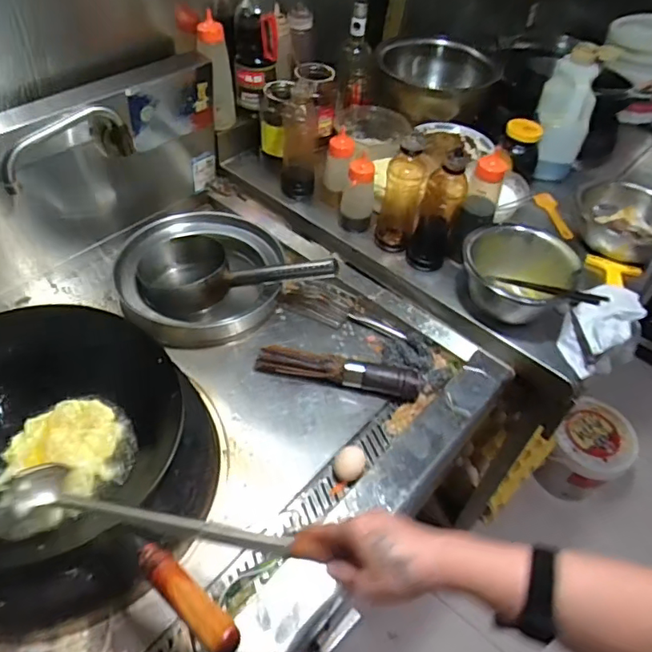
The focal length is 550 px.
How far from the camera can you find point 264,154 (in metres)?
1.172

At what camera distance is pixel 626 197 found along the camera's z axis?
1.026 meters

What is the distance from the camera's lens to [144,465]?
0.751 m

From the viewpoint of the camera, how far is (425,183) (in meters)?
0.916

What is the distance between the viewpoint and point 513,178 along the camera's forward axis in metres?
1.045

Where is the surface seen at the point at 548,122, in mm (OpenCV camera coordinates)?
(445, -408, 1108)

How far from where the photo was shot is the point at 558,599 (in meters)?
0.398

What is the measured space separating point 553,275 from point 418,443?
357mm

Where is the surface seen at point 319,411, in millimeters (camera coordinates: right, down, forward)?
(-11, 138, 898)

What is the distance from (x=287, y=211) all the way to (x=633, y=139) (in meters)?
0.968

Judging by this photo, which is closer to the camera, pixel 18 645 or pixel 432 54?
pixel 18 645

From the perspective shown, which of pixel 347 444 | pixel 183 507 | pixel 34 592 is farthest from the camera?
pixel 347 444

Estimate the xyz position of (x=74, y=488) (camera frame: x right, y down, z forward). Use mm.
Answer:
(-324, 209, 713)

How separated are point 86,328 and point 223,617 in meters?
0.472

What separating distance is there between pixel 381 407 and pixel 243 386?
232mm

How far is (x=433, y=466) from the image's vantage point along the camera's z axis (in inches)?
31.55

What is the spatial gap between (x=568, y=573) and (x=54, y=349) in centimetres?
72.9

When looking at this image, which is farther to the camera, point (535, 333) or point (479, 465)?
point (479, 465)

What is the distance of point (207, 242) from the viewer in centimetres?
102.6

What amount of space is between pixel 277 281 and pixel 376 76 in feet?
1.817

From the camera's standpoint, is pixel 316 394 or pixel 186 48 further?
pixel 186 48

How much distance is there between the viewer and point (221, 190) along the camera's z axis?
119.7cm

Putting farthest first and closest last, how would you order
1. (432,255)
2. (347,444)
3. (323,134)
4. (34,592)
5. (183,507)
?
(323,134) → (432,255) → (347,444) → (183,507) → (34,592)
